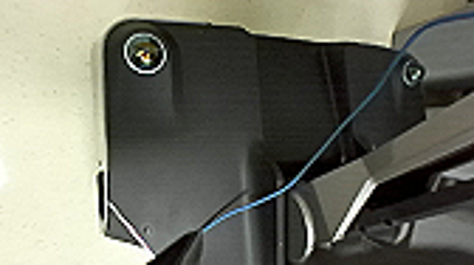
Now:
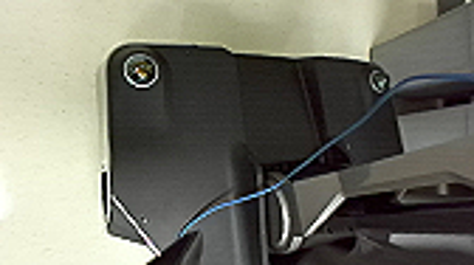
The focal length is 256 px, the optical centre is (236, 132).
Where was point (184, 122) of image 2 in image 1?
[194, 115]
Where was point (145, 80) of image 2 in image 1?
[149, 66]
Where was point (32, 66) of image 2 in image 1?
[18, 38]
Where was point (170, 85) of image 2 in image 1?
[179, 71]
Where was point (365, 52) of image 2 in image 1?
[387, 36]
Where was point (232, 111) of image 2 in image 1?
[250, 103]
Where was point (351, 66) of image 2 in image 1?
[382, 55]
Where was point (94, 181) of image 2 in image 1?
[90, 173]
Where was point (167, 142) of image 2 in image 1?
[174, 138]
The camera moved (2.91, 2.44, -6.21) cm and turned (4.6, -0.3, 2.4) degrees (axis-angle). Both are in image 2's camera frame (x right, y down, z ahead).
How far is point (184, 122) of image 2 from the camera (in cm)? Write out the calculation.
Match in image 1: (194, 115)
Lens distortion: small
Corrected for the turn = (194, 115) rotated by (-4.6, 0.3, -2.4) degrees = (195, 137)
Disparity in y = 137 - 122 = 15 px
Pixels from centre = 137 - 132 = 5 px
Depth = (focal length · move down - pixels from centre · move ahead) / disparity = (256 · 2.44 - 5 · (-6.21)) / 15 = (624.64 - (-31.05)) / 15 = 655.69 / 15 = 43.7 cm
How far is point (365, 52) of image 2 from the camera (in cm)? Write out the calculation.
Match in image 1: (387, 36)
Lens distortion: small
Corrected for the turn = (387, 36) rotated by (-4.6, 0.3, -2.4) degrees = (381, 53)
Disparity in x = 381 - 365 = 16 px
Pixels from centre = 381 - 236 = 145 px
Depth = (focal length · move right - pixels from centre · move ahead) / disparity = (256 · 2.91 - 145 · (-6.21)) / 16 = (744.96 - (-900.45)) / 16 = 1645.41 / 16 = 102.8 cm
